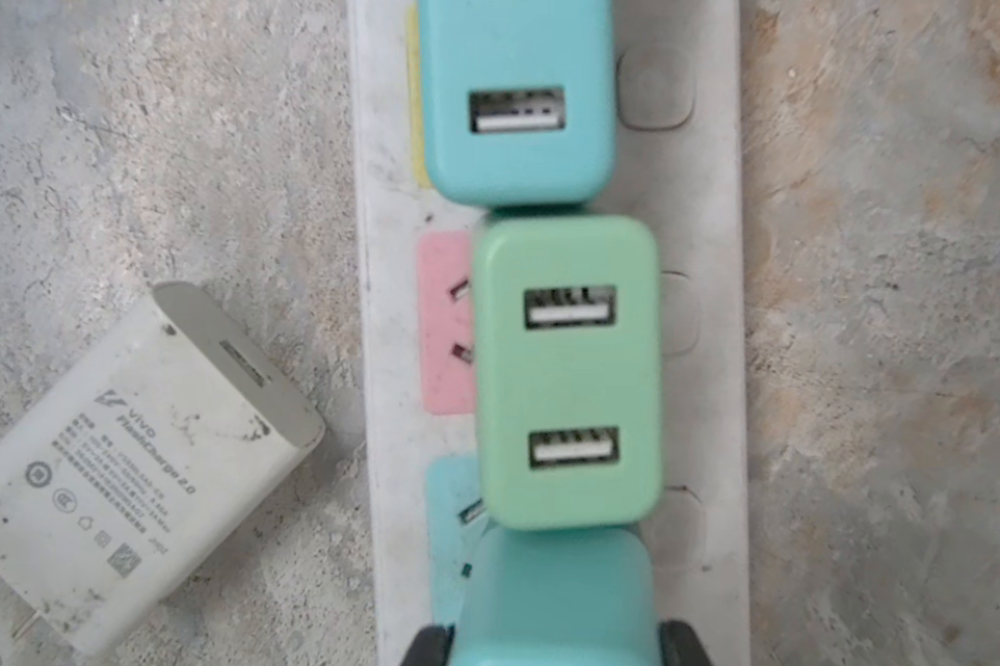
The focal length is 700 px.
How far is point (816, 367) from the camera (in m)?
0.18
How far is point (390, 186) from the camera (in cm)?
15.4
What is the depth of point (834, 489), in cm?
18.6
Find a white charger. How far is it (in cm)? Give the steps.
Pixel: (166, 435)
Edge pixels: (44, 397), (205, 557)
Apparent size = √((205 - 44)² + (557 - 397)²) = 227 px
True size ≈ 4.5 cm
Distance = focal length · true size / apparent size = 700 · 4.5 / 227 = 13.9 cm
